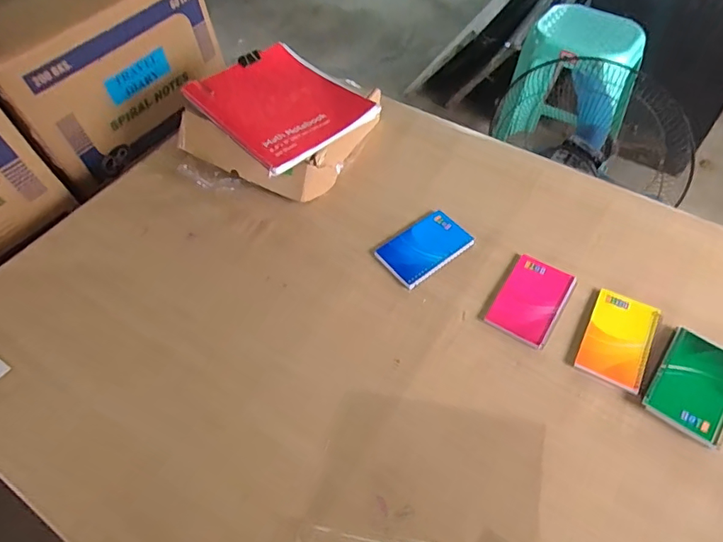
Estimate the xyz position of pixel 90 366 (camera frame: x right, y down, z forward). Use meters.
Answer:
(-0.361, 0.129, 0.669)

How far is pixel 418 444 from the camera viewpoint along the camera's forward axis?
57.2 cm

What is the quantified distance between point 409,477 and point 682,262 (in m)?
0.529

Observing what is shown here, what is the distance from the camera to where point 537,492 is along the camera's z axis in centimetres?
53.5

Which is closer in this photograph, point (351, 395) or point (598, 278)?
point (351, 395)

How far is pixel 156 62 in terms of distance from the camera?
1051 mm

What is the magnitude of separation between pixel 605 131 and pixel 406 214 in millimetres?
532

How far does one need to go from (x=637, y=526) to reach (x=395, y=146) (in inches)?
26.83

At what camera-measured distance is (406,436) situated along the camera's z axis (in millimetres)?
576

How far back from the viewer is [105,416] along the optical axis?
0.629 metres

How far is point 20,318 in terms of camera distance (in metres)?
0.715

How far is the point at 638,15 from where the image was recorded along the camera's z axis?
1.789 metres

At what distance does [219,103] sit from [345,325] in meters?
0.470

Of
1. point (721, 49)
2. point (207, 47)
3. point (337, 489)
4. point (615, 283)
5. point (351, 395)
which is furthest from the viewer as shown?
point (721, 49)

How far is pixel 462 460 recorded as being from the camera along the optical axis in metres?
0.557

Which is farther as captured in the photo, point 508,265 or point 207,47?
point 207,47

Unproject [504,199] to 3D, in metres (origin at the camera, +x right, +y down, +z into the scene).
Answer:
(0.242, -0.120, 0.799)

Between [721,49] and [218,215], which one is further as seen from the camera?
[721,49]

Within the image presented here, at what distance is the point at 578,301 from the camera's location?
66.6 cm

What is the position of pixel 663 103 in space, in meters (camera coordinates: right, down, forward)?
(1.279, -0.708, 1.968)

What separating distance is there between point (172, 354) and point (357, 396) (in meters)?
0.257

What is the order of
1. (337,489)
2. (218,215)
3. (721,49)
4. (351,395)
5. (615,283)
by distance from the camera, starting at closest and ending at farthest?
(337,489)
(351,395)
(615,283)
(218,215)
(721,49)

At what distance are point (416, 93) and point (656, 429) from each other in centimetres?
247.1
